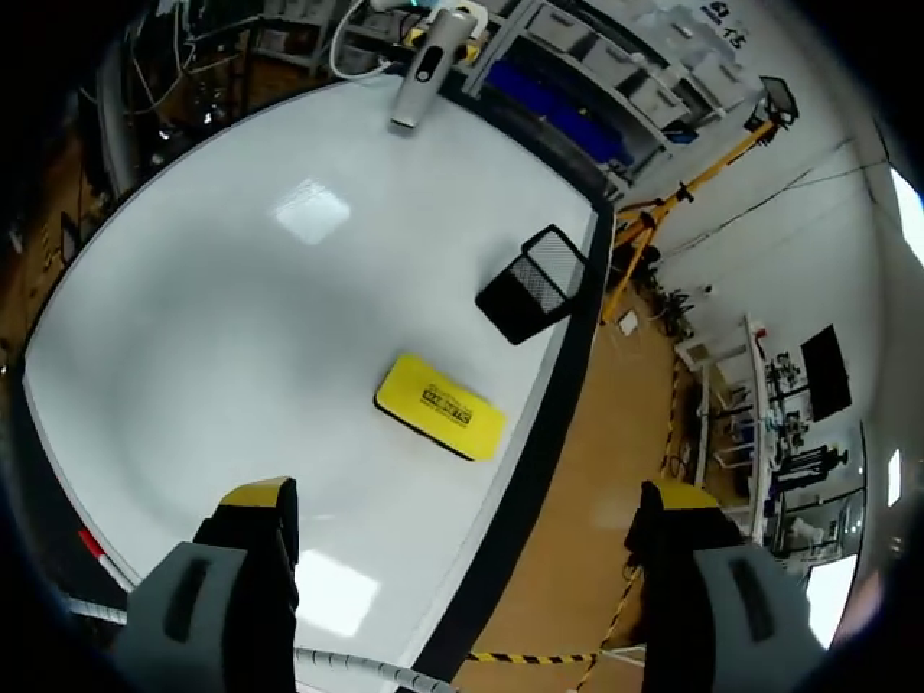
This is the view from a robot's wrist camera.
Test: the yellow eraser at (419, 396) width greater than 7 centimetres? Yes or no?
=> No.
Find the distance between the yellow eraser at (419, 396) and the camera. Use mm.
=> 244 millimetres.
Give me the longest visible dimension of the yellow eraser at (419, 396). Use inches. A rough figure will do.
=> 4 inches.
